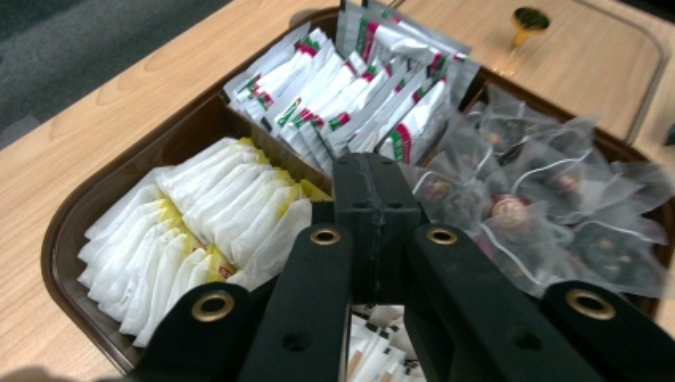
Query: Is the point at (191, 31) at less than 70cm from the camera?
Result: Yes
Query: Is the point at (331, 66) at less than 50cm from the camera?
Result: Yes
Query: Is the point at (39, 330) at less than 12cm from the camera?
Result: No
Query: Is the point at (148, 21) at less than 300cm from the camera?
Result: Yes
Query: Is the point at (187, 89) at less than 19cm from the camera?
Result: No
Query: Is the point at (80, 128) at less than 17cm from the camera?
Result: No
